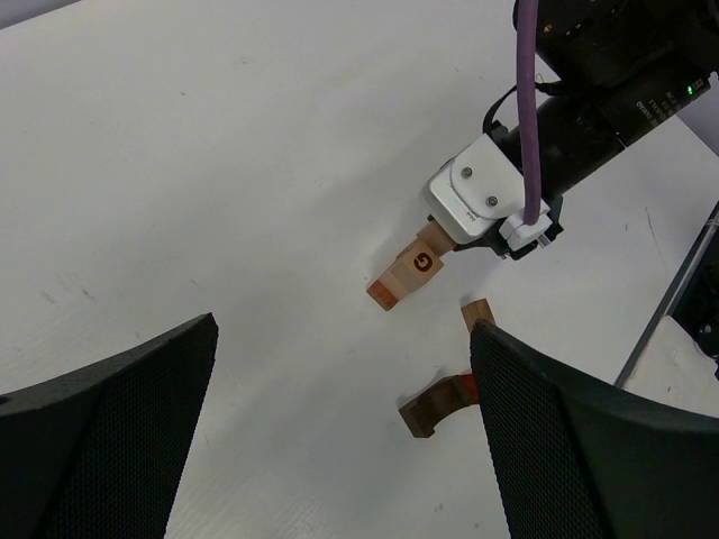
Does the camera see the point at [269, 289] from a shorter distance than the point at [139, 450]? (yes/no)
Answer: no
What distance separates the point at [269, 289] from the point at [108, 400] (inches)? No need to be exact. Tell me briefly.
Answer: Around 13in, point to point.
Say the depth of the point at [108, 400]. I need it in inches. No need to be exact. Tell me briefly.
Answer: 3in, roughly.
